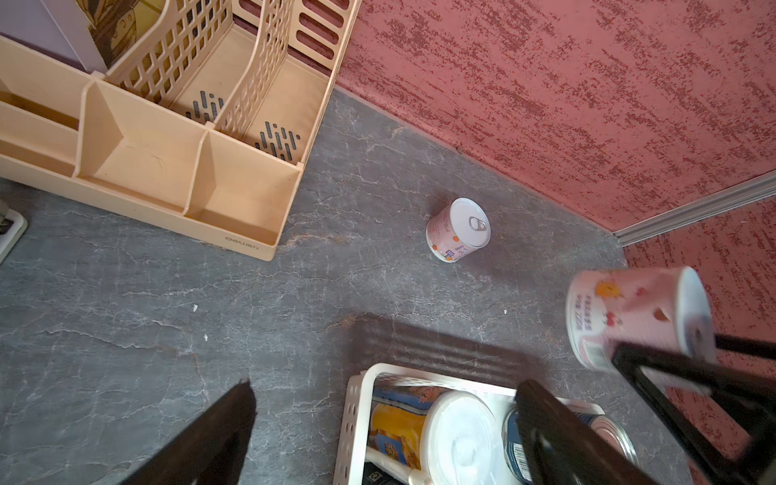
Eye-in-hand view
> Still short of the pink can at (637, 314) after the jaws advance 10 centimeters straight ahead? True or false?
false
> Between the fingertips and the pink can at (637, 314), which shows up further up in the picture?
the pink can at (637, 314)
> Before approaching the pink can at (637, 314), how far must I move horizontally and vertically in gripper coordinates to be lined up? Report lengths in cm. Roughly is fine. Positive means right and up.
16, -3
